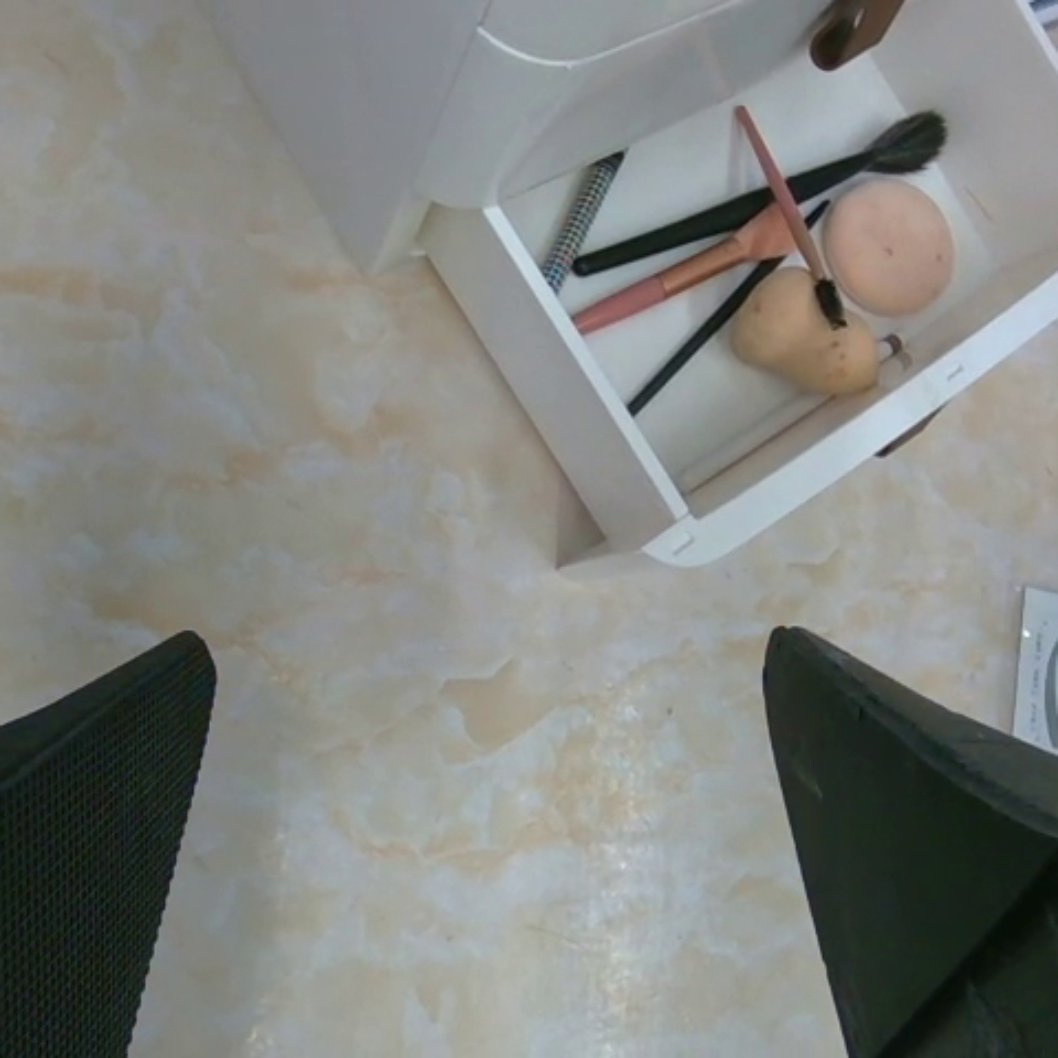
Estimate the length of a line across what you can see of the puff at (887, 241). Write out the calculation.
Actual span ~ 5.8 cm
Edge pixels: (859, 184), (922, 310)
Apparent span = sqrt((922 - 859)**2 + (310 - 184)**2) = 141 px
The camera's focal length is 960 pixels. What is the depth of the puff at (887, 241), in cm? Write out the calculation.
Distance = focal length * actual span / apparent span = 960 * 5.8 / 141 = 39.5 cm
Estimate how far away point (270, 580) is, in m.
0.330
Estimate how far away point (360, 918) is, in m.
0.325
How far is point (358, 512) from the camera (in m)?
0.342
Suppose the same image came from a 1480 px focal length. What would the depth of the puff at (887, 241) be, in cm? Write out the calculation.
Distance = focal length * actual span / apparent span = 1480 * 5.8 / 141 = 60.9 cm
